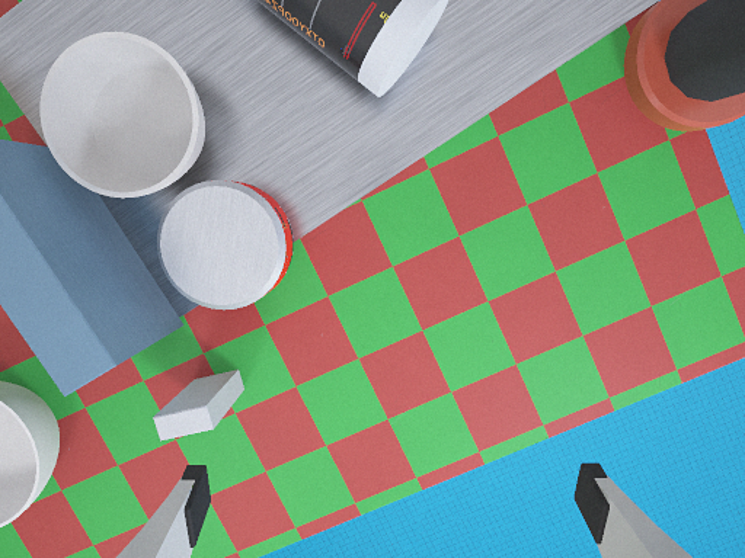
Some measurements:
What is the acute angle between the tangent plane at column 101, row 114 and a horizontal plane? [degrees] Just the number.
2
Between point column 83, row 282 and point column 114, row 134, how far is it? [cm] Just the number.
11.5
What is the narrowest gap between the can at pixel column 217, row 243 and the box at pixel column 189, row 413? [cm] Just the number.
5.1
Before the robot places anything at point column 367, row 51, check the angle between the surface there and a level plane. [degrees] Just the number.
42
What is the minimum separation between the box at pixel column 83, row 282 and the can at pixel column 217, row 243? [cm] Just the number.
2.3
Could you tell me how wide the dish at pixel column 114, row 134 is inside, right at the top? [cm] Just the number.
9.1
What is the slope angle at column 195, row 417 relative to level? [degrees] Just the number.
1
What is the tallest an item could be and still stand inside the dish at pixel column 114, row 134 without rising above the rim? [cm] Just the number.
3.6
